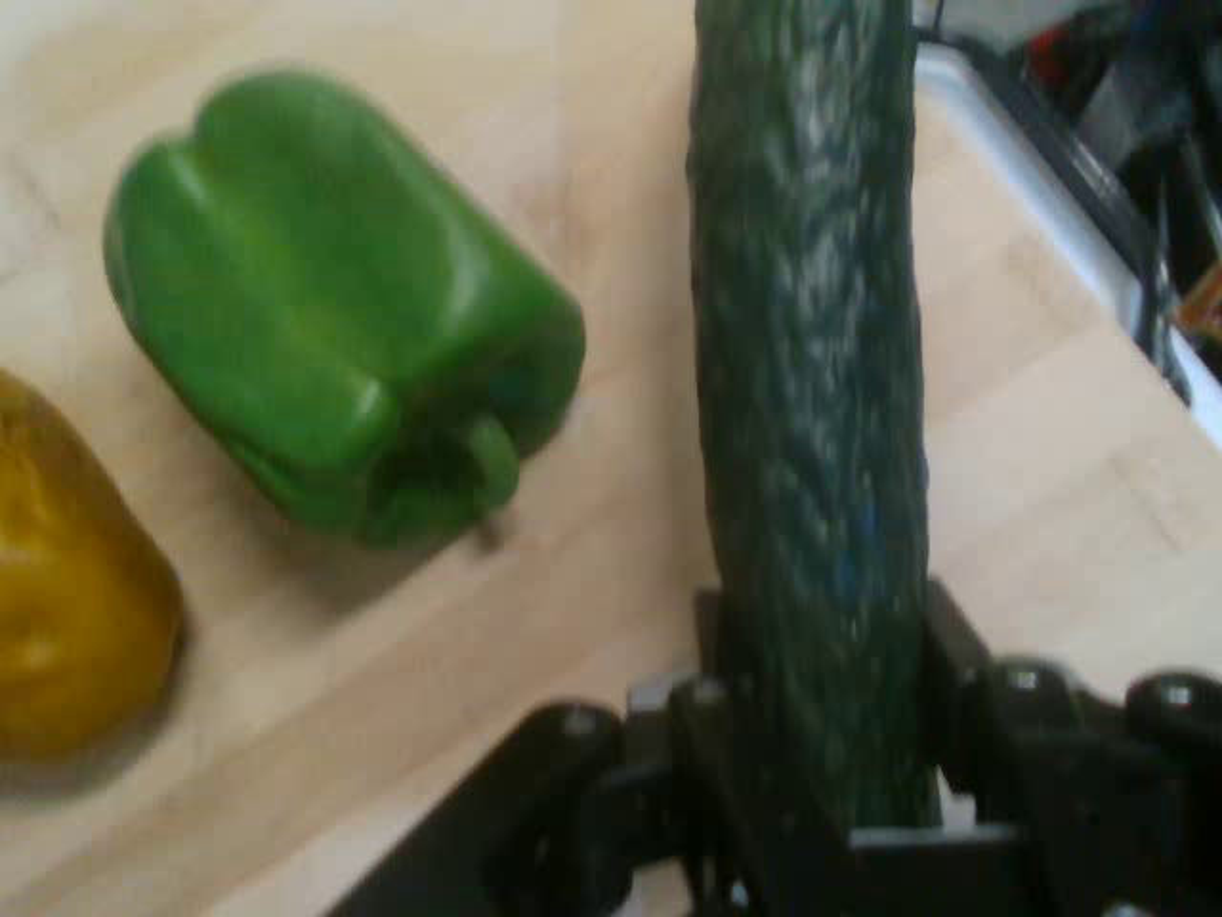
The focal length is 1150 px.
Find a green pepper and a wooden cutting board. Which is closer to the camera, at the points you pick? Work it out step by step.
Green pepper: at (335, 316), depth ≈ 18.8 cm
Wooden cutting board: at (594, 595), depth ≈ 24.1 cm
Compare the depths: 18.8 < 24.1
Answer: green pepper
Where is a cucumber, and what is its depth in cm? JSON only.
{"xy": [806, 383], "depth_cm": 15.8}
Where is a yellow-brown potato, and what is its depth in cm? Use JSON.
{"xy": [67, 595], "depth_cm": 20.5}
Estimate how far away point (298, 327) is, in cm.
18.8
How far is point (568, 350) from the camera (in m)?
0.223
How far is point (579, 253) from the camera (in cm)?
25.7
